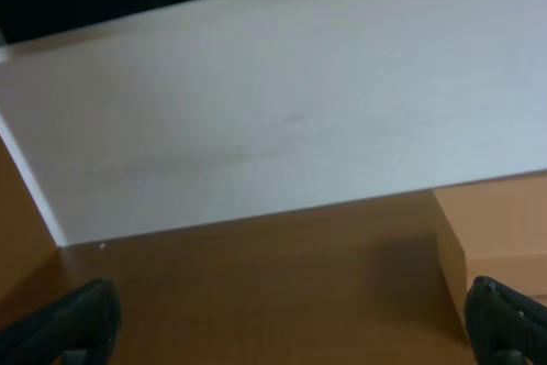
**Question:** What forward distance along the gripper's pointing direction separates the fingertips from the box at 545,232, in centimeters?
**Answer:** That'd be 17.1 cm.

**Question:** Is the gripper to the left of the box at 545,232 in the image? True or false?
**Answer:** true

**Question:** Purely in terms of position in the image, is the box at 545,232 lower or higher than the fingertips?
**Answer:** The box at 545,232 is higher in the image.

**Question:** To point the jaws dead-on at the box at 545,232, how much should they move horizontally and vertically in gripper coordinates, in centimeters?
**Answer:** Move 20.8 cm to the right and 10.6 cm down.

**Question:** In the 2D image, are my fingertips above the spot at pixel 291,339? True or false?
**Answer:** True.

